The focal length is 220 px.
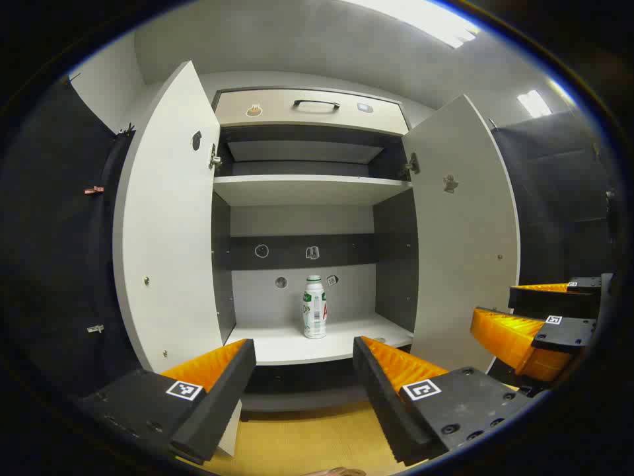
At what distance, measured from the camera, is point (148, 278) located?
6.39 inches

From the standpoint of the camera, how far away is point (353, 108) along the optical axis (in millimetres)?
465

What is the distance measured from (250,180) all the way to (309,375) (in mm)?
697

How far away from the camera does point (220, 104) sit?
1.324 ft

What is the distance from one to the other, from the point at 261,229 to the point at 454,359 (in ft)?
2.226

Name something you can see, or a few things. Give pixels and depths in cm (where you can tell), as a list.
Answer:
- black handle [316,104]: 44.8 cm
- white bottle [314,308]: 53.2 cm
- white shelf [278,343]: 49.4 cm
- table [306,443]

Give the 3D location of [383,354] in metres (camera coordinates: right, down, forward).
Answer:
(0.045, 0.085, 0.114)

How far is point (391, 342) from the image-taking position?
46.4 cm

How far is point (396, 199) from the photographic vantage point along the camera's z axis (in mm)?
590

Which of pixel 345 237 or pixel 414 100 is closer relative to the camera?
pixel 345 237

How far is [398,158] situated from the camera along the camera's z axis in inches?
21.00

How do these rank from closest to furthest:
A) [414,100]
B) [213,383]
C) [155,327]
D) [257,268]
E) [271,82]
[213,383] → [155,327] → [257,268] → [271,82] → [414,100]

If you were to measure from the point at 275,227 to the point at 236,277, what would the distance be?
0.226 m

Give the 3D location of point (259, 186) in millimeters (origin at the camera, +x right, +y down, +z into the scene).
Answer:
(-135, -140, 479)

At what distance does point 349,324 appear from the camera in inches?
24.46

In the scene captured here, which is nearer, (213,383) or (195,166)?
(213,383)

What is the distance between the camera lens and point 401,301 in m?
0.559

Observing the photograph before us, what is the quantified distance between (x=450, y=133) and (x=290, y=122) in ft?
1.189
